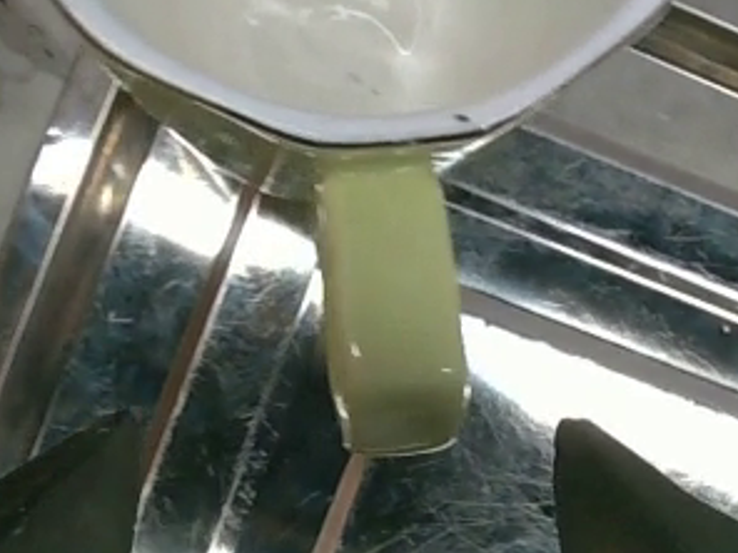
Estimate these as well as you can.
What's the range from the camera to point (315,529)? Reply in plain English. From where the picture was taken, point (315,529) is about 218 mm away.
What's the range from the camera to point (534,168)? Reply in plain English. From where the picture was taken, point (534,168) is about 222 mm away.
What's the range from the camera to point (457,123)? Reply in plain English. From where the picture was taken, point (457,123) is about 107 mm away.
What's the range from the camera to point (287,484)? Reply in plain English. From where the picture was taken, point (287,484) is about 217 mm away.
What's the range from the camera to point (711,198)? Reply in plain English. From where the picture was taken, point (711,198) is about 226 mm away.
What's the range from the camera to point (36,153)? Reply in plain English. From where the picture was taken, point (36,153) is about 214 mm away.
